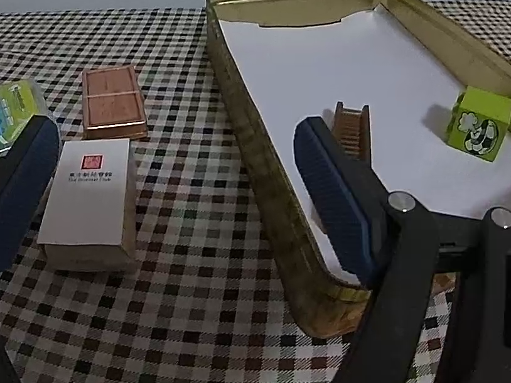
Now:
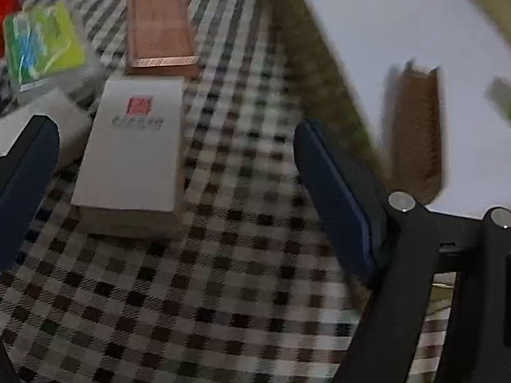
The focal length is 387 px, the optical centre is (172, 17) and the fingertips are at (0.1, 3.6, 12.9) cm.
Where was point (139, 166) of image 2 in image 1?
[93, 212]
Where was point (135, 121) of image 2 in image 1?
[88, 175]
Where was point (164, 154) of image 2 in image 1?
[114, 201]
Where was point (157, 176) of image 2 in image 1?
[107, 217]
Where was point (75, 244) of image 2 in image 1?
[45, 281]
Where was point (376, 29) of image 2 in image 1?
[311, 78]
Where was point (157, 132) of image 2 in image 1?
[108, 183]
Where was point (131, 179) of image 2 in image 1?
[86, 221]
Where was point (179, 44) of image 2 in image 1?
[129, 109]
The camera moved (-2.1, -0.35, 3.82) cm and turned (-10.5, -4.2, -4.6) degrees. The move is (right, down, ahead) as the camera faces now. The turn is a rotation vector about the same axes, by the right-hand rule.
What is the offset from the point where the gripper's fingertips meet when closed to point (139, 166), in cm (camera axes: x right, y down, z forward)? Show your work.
Match in image 1: (93, 212)
Lens distortion: too large to triangulate
Depth by eye ≈ 16.7 cm
Right of the camera ≈ -1.5 cm
Down from the camera ≈ 6.8 cm
Offset = (right, down, depth) − fingertips = (-1.5, 6.8, 16.7) − (0.1, 3.6, 12.9) = (-1.6, 3.2, 3.8) cm
Between the fingers? no
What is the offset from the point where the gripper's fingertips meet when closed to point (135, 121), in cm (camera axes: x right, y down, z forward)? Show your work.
Match in image 1: (88, 175)
Lens distortion: too large to triangulate
Depth by eye ≈ 19.0 cm
Right of the camera ≈ -1.9 cm
Down from the camera ≈ 5.3 cm
Offset = (right, down, depth) − fingertips = (-1.9, 5.3, 19.0) − (0.1, 3.6, 12.9) = (-2.0, 1.7, 6.1) cm
Between the fingers? no
